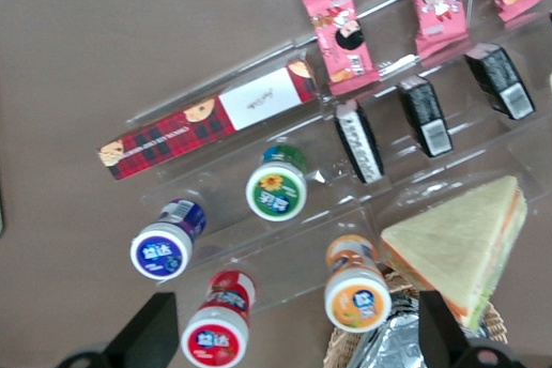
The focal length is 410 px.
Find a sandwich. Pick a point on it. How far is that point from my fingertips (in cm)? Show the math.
Where the fingertips would meet: pixel (301, 295), depth ≈ 15.5 cm
Sandwich: pixel (453, 248), depth ≈ 35.4 cm
Ahead = object depth - fingertip depth = 35.4 - 15.5 = 19.9 cm
Right of the fingertips ≈ 11.8 cm
Down from the fingertips ≈ 2.9 cm
Distance = √(ahead² + right² + down²) = √(19.9² + 11.8² + 2.9²) = 23.3 cm
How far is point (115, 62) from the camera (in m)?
0.511
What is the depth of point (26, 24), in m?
0.497
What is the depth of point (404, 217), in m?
0.422
